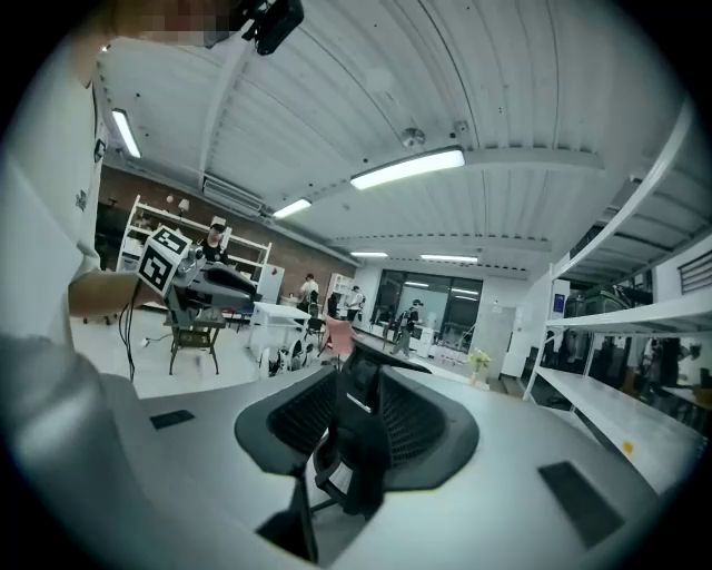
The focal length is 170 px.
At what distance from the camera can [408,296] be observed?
5447 mm

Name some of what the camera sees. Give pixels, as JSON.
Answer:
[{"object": "chair", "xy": [354, 435]}]

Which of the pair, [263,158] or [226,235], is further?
[226,235]

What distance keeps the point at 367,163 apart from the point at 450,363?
16.916 ft

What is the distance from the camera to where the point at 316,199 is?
2.769m

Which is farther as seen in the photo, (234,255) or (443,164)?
(234,255)

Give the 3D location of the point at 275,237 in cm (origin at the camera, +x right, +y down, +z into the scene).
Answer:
(-230.7, -127.9, 439.5)

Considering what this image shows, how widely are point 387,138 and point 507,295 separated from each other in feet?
15.362

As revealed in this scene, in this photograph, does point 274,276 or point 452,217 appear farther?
point 274,276

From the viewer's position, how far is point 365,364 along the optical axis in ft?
1.443

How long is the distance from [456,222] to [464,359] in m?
3.688

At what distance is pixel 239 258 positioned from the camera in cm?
332.5

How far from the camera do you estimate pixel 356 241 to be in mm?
4749

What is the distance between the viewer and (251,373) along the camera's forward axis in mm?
1800

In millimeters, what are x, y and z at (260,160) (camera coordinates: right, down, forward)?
(-1493, -1895, 2065)

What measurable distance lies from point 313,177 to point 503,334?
5233 millimetres

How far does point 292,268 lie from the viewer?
4.869 m

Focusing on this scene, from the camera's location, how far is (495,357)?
3211 millimetres
